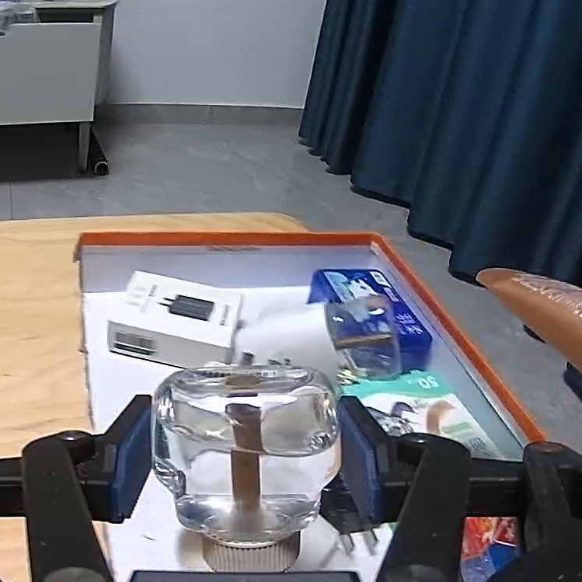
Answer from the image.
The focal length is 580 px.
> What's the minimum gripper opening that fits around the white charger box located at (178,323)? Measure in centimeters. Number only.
8
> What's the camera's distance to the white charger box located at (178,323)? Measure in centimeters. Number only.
35
